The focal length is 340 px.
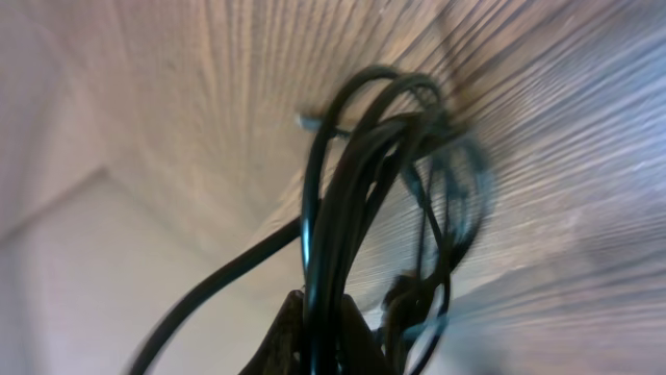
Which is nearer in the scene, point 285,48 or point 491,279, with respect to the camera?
point 285,48

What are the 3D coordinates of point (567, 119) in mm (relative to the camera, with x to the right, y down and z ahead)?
(105, -29, 148)

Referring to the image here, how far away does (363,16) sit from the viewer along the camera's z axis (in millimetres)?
168

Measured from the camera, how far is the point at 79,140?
647 millimetres

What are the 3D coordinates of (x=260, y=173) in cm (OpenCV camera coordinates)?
(-7.2, -1.3, 35.0)

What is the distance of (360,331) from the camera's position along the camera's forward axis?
0.069 m

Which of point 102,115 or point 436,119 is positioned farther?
point 102,115

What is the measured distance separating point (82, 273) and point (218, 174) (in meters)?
0.550

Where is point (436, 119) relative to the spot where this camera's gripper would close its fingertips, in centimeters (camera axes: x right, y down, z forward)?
(5.5, -6.9, 8.0)

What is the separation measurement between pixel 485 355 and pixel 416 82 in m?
0.323

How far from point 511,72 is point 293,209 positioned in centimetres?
26.1

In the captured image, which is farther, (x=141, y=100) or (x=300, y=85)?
(x=141, y=100)

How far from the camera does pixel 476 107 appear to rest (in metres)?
0.168

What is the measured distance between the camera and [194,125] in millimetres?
360

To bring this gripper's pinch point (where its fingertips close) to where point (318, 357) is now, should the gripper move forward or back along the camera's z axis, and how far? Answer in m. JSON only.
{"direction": "back", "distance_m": 0.020}

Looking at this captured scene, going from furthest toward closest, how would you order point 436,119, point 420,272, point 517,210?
1. point 420,272
2. point 517,210
3. point 436,119

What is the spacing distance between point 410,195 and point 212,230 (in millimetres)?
480

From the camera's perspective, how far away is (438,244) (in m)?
0.256

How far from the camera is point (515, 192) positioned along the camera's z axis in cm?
19.0

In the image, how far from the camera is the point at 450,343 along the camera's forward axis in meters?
0.385

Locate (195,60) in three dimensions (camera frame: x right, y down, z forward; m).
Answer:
(-0.111, -0.102, 0.276)

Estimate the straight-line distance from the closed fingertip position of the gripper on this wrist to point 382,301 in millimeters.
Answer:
339

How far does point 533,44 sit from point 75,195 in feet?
3.013

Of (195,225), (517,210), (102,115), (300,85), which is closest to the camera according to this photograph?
(517,210)

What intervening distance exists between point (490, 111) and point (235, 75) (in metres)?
0.184

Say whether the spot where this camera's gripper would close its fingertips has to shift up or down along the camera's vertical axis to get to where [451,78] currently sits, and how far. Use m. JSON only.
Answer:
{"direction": "up", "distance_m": 0.087}

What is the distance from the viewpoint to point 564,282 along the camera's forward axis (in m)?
0.217
